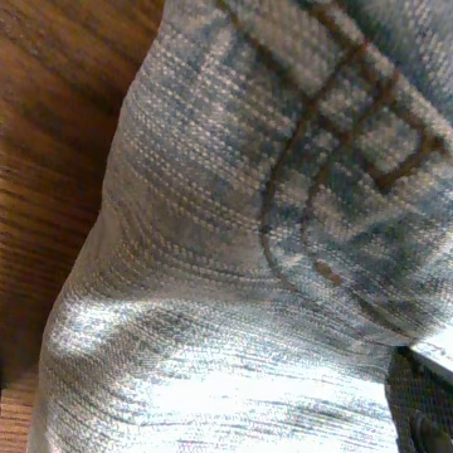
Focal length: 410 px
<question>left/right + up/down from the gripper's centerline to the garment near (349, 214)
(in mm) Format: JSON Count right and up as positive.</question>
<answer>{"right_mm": 22, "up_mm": 49}</answer>
